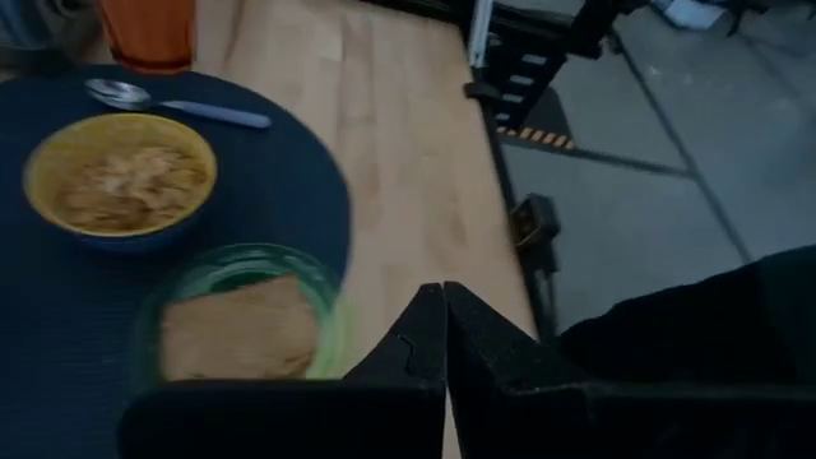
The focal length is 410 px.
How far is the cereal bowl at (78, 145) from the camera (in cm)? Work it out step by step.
Real size ≈ 12.2 cm
Edges: (52, 136), (195, 219)
Apparent size = sqrt((195 - 52)^2 + (219 - 136)^2) = 165 px
Depth = focal length * real size / apparent size = 410 * 12.2 / 165 = 30.3 cm
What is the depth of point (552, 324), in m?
0.419
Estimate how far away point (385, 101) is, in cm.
53.9
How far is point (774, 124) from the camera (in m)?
2.995
